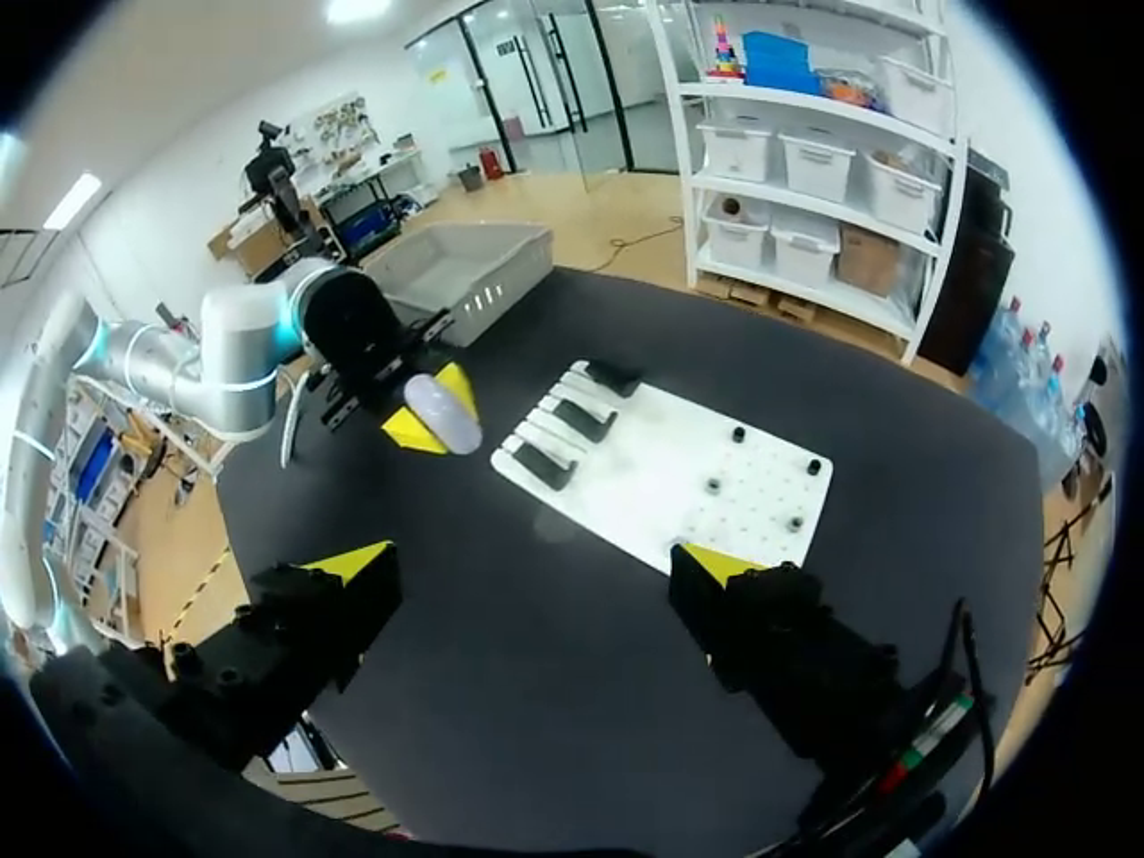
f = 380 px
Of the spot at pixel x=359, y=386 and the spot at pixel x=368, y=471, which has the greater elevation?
It's the spot at pixel x=359, y=386.

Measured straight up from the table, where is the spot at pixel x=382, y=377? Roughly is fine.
Its height is 15 cm.

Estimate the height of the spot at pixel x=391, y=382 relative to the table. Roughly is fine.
Its height is 14 cm.

